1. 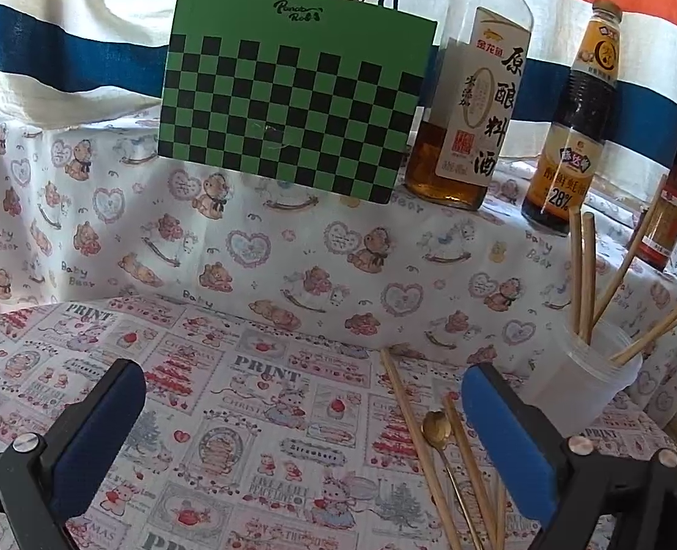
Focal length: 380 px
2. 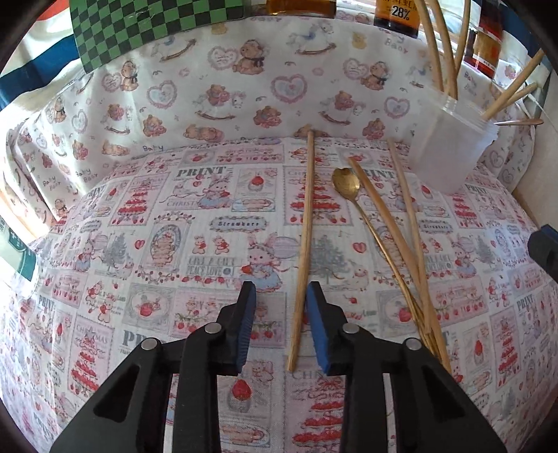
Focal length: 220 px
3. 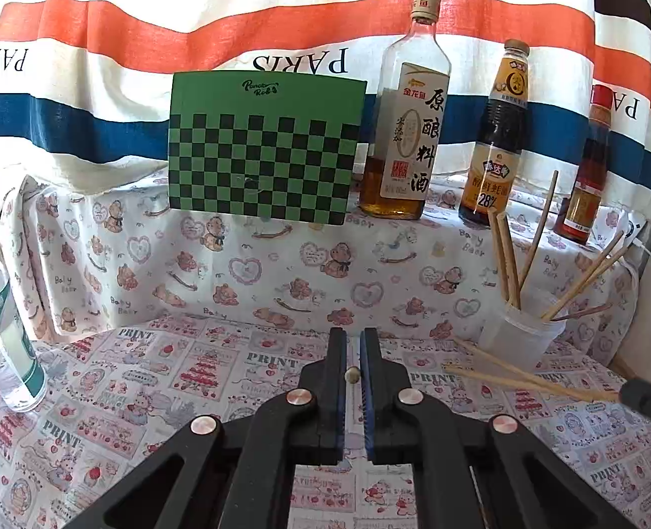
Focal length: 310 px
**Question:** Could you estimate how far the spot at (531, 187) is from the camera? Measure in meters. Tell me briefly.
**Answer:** 0.308 m, roughly.

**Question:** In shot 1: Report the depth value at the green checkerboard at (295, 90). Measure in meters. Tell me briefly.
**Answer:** Somewhere near 0.219 m.

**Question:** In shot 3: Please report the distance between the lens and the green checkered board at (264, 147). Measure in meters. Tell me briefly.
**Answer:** 0.246 m from the camera.

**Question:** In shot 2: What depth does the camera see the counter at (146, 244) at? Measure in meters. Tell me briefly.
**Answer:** 0.153 m from the camera.

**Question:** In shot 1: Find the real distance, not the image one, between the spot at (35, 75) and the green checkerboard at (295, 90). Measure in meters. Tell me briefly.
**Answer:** Just about 0.255 m.

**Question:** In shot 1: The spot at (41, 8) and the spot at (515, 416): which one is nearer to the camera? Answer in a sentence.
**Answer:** The spot at (515, 416) is closer to the camera.

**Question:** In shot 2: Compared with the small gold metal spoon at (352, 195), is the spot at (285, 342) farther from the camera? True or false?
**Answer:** False.

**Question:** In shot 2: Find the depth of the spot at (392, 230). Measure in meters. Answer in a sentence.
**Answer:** I'd say 0.153 m.

